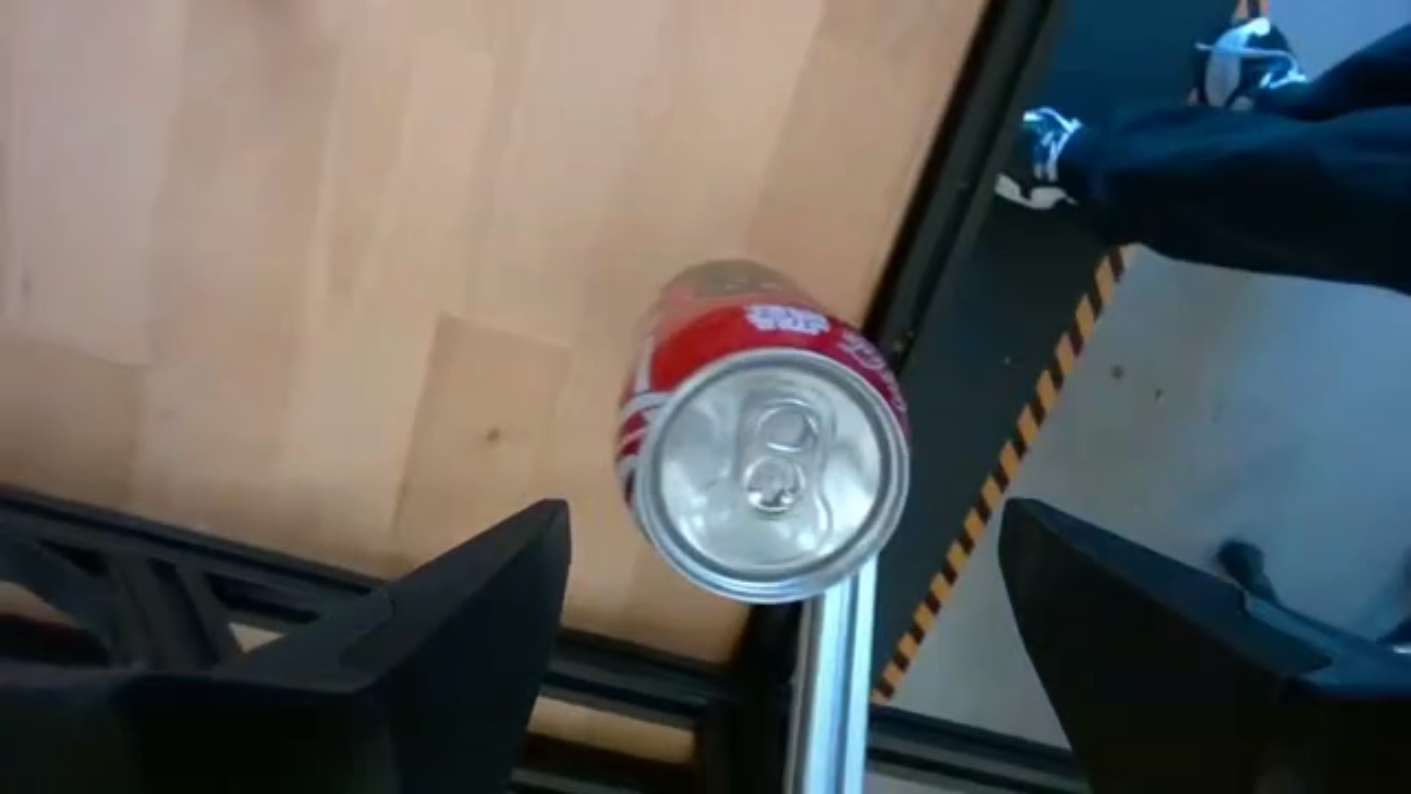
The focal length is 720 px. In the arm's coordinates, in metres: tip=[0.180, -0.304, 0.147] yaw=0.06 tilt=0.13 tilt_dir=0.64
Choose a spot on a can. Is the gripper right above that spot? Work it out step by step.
Can: pixel (761, 409)
Spot straight below the gripper: (746, 458)
Offset right in the picture ≈ 0.004 m
Offset up in the picture ≈ 0.010 m
Picture right, in the arm's axes = (cos(yaw), sin(yaw)) = (cos(0.06), sin(0.06)) = (0.998, 0.060)
Picture up, in the arm's axes = (-sin(yaw), cos(yaw)) = (-0.060, 0.998)
Move = offset right · picture right + offset up · picture up = 0.004 · (0.998, 0.060) + 0.010 · (-0.060, 0.998) = (0.003, 0.010) m
Target = tip + move = (0.180, -0.304) + (0.003, 0.010) = (0.183, -0.294) m
Length of the move = √(0.003² + 0.010²) = 0.010 m
Lined up (within 0.02 m)? 0.010 < 0.02, so yes
